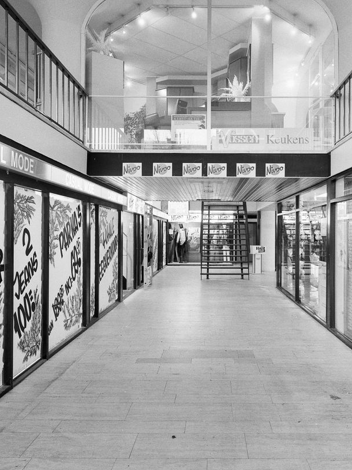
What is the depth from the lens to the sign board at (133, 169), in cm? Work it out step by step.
Edge pixels: (122, 169), (142, 169)
Physical size parallel to the image plane ≈ 31.9 cm
Size in the image = 142 − 122 = 20 px
Focal length ≈ 390 px
Distance from the camera = focal length × physical size / size in the image = 390 × 31.9 / 20 = 622.0 cm
